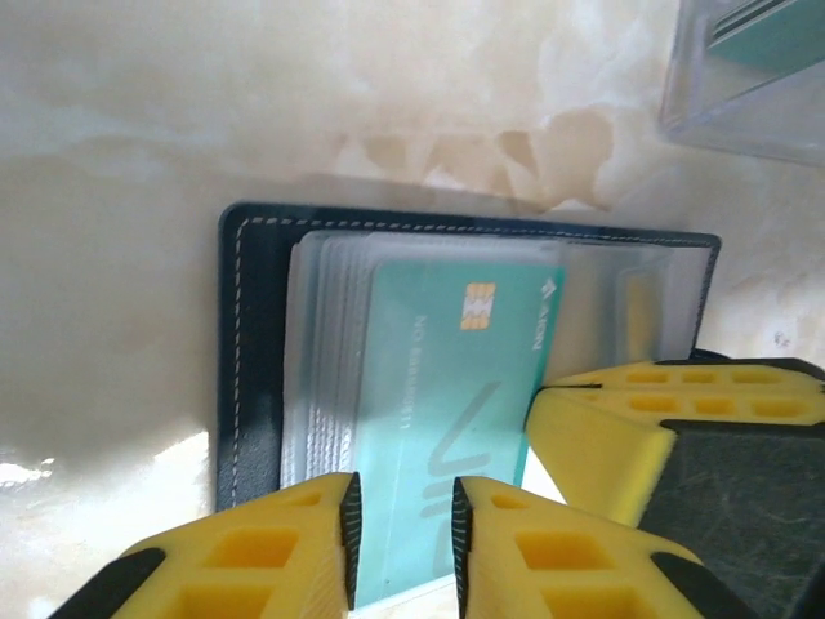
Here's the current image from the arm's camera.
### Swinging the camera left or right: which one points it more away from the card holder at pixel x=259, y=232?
right

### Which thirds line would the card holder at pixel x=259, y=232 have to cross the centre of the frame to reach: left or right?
right

